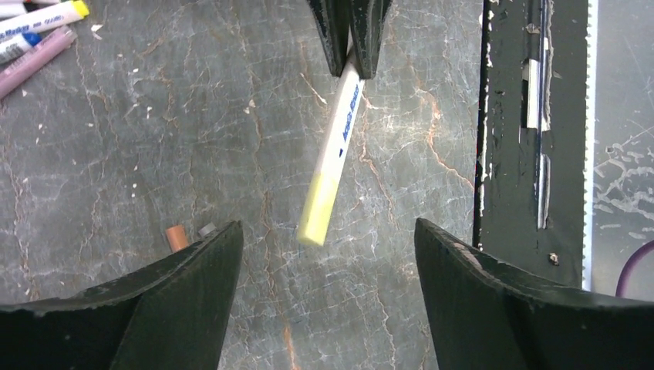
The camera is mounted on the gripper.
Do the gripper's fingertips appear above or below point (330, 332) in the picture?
above
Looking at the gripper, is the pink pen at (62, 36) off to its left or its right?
left
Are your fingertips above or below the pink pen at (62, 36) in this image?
below
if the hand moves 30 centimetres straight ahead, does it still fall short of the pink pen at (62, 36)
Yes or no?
no
